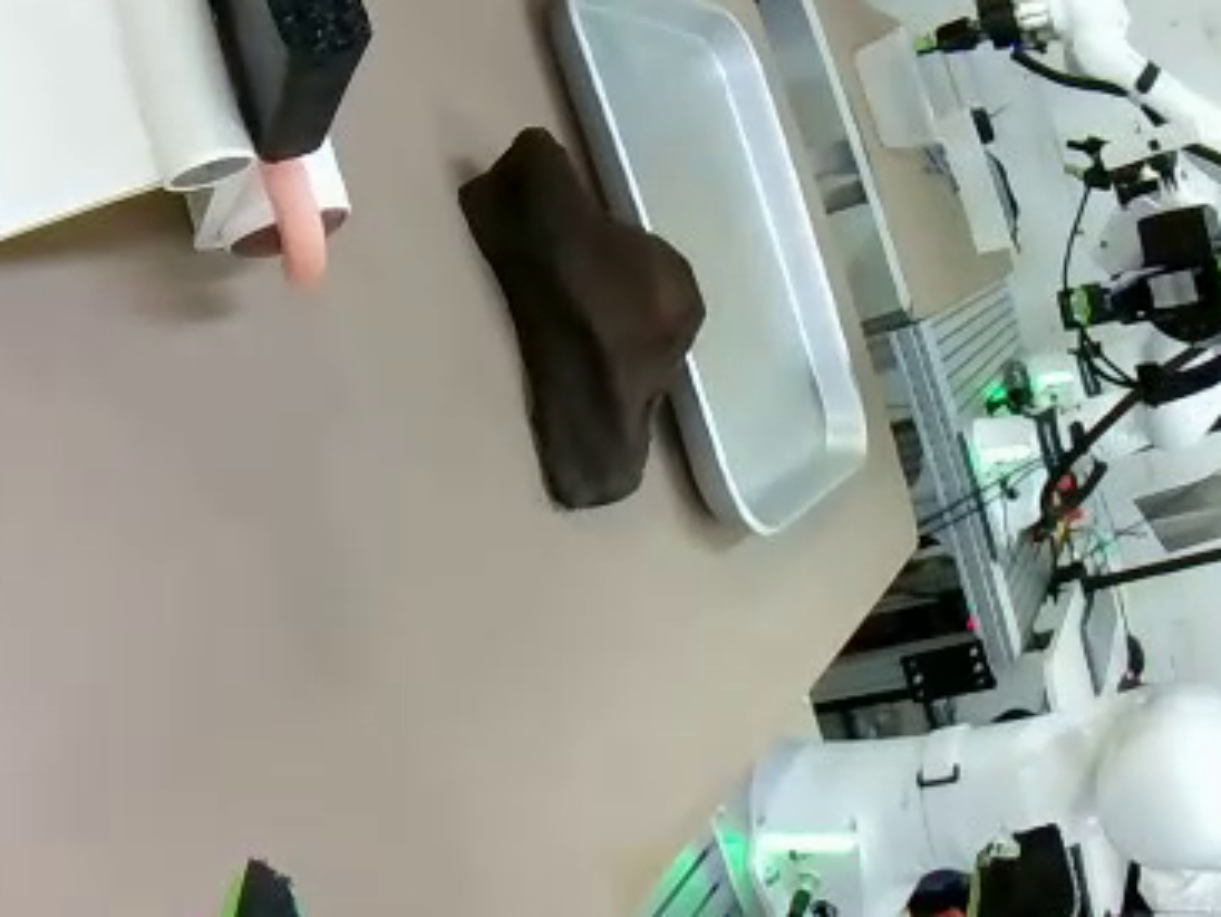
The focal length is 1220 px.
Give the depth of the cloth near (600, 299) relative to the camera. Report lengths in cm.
55.6 cm.

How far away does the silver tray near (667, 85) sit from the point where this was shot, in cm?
79.2 cm.

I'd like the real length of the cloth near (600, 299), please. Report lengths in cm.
16.4 cm.

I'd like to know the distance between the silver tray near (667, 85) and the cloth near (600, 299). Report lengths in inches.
12.0 in.

